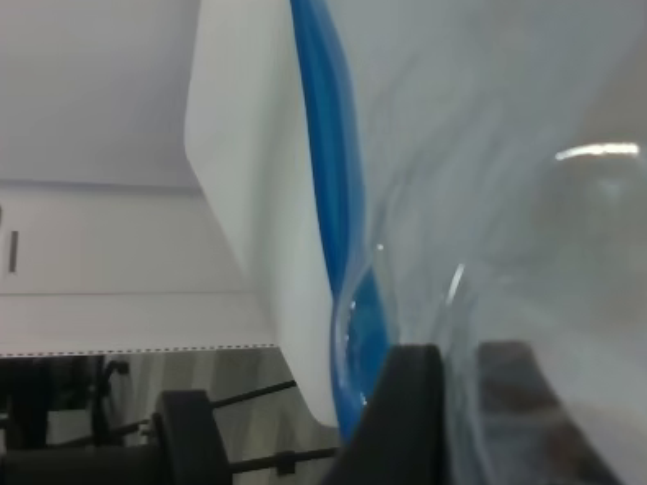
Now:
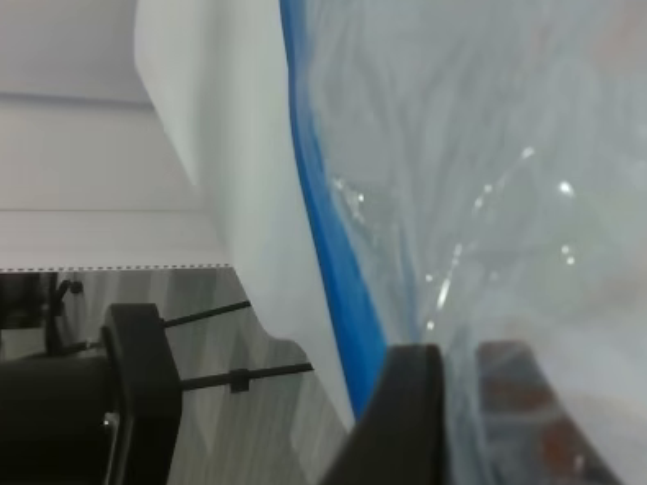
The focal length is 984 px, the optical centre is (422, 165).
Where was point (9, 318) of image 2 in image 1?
[56, 400]
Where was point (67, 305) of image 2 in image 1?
[114, 386]
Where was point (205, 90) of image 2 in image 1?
[253, 177]
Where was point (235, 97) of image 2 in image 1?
[281, 184]
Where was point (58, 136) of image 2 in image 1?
[108, 221]
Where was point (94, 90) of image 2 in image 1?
[144, 177]
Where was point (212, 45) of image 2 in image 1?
[259, 133]
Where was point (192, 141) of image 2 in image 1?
[240, 227]
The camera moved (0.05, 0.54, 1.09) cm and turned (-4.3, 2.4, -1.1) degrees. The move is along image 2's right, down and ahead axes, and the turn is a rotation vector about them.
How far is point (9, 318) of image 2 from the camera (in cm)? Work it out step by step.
Match in image 1: (56, 400)
Lens distortion: small
Without the rotation = (56, 400) rotated by (4.3, -2.4, 1.1) degrees = (10, 319)
Shift in x = 10 - 9 = 1 px, too small to triangulate
Estimated depth ~ 449.0 cm
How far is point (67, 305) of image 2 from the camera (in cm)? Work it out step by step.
Match in image 1: (114, 386)
Lens distortion: small
Without the rotation = (114, 386) rotated by (4.3, -2.4, 1.1) degrees = (69, 306)
Shift in x = 69 - 67 = 2 px, too small to triangulate
Estimated depth ~ 475.9 cm
